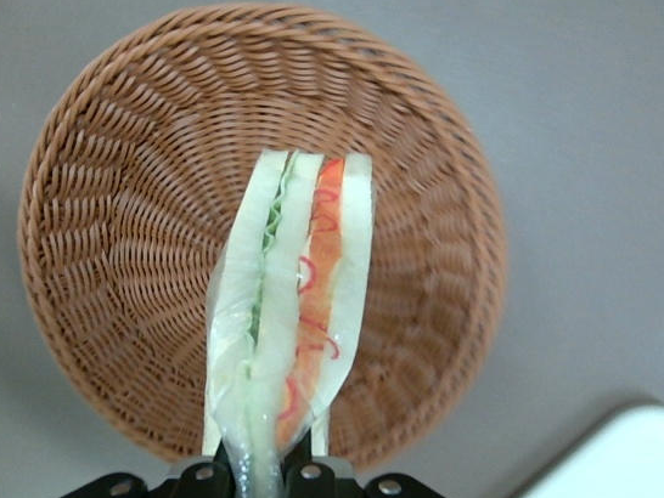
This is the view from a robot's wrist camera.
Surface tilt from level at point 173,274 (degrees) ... 3
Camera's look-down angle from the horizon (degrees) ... 79
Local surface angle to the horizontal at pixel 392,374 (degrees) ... 56
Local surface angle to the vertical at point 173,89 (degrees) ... 27
